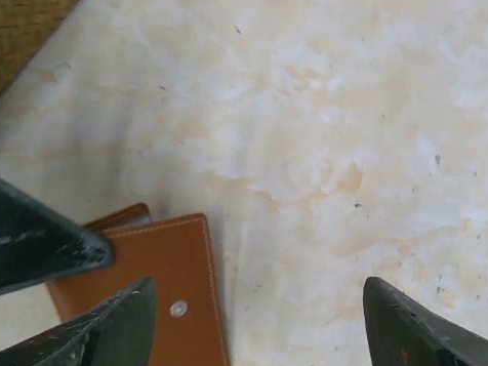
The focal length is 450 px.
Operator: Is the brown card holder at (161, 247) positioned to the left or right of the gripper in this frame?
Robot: left
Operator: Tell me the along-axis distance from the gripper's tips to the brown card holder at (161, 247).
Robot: around 7.0 centimetres
